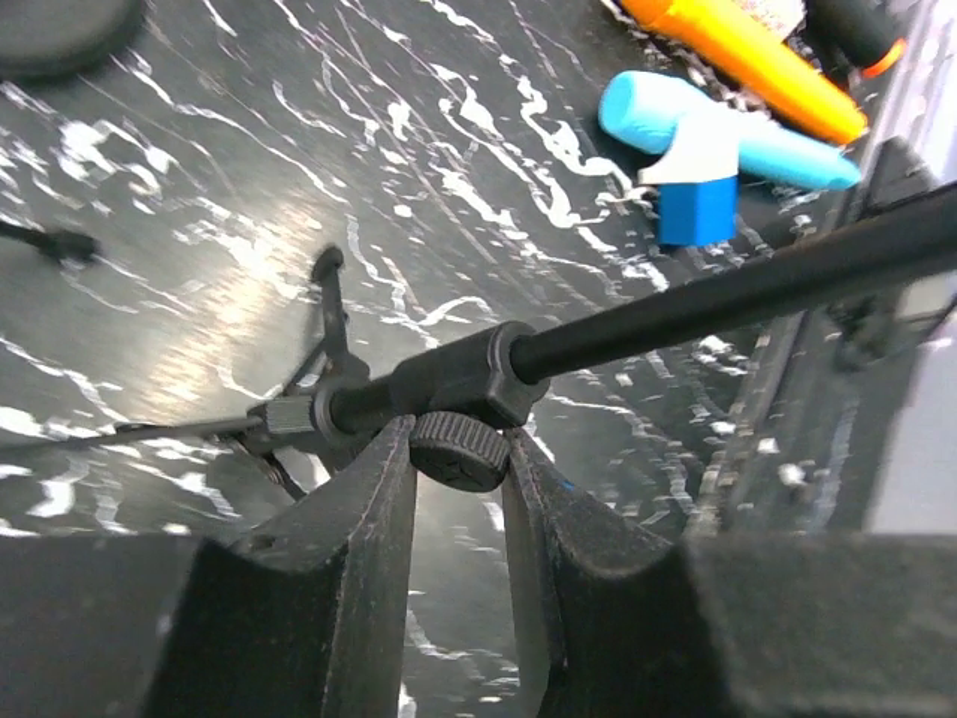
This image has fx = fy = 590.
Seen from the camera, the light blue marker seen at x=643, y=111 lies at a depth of 34.6 centimetres.
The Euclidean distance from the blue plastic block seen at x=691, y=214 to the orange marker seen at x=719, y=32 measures 14.2 centimetres.
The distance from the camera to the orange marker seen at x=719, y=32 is 39.5 centimetres.
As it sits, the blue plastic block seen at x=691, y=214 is 4.2 centimetres tall.
